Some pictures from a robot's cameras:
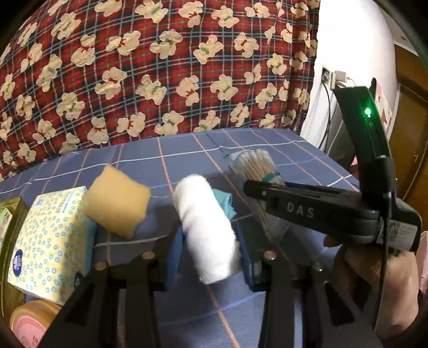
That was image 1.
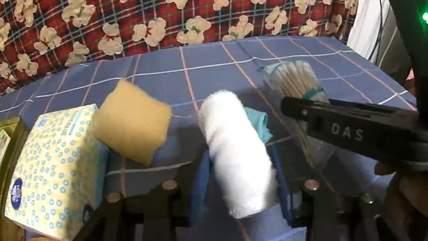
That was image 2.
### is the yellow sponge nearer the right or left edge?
Left.

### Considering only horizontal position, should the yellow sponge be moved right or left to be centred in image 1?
Right.

